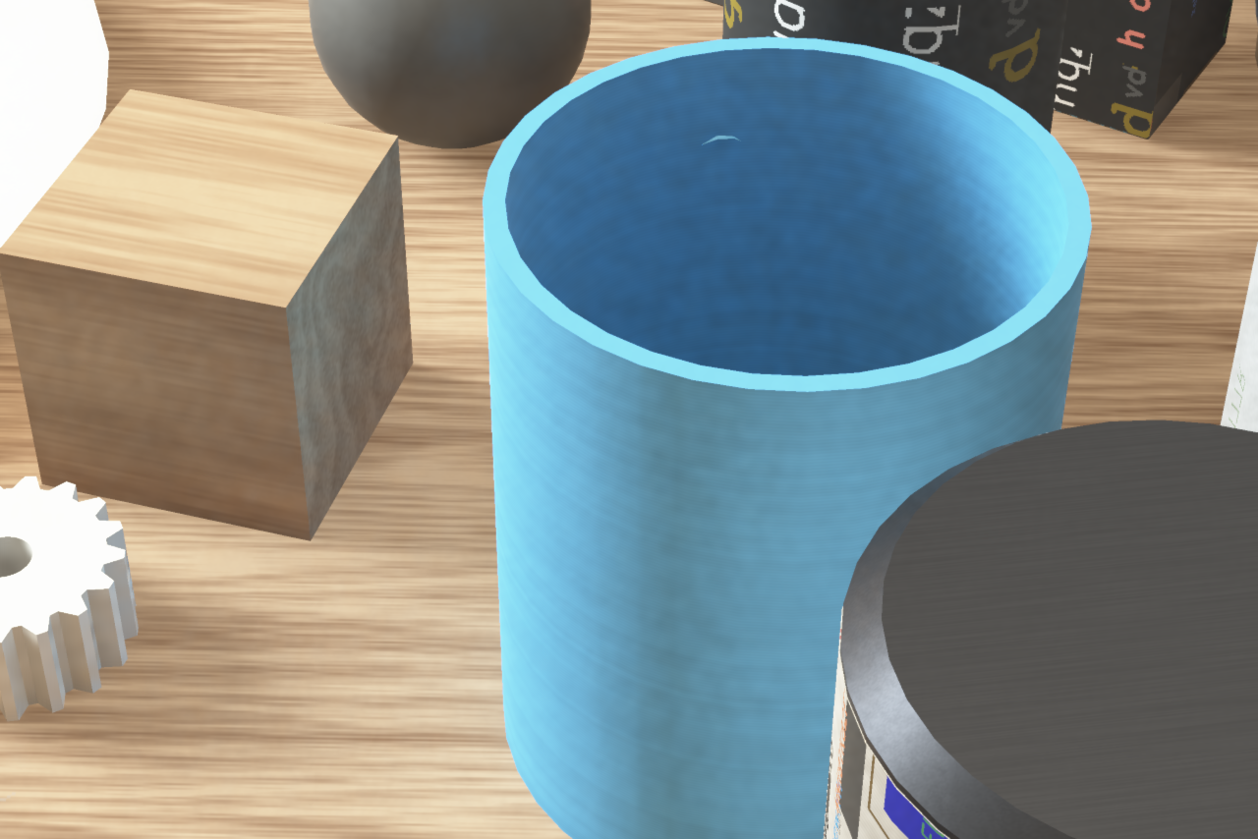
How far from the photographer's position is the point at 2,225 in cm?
47.5

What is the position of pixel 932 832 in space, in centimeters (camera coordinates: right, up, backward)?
(3.0, -4.0, -24.8)

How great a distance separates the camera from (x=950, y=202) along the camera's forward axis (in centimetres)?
37.2

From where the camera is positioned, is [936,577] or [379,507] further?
[379,507]

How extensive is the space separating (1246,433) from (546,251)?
0.119 m

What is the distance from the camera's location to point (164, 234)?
41.3cm

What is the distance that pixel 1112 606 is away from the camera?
26.3 cm

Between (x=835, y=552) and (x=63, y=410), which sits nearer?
(x=835, y=552)

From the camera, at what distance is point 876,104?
1.215 ft

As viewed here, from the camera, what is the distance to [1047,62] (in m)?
0.426

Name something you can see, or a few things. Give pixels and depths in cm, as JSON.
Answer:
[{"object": "mug", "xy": [732, 480], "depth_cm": 31.9}]

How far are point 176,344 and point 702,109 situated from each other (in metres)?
0.098

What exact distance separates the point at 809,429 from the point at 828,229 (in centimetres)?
8.1

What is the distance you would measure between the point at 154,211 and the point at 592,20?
0.167 m

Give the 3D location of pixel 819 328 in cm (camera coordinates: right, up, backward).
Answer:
(3.0, 1.4, -40.0)

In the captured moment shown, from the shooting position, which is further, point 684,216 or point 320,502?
point 320,502

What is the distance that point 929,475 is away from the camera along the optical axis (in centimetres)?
32.3

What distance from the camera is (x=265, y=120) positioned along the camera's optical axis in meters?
0.439
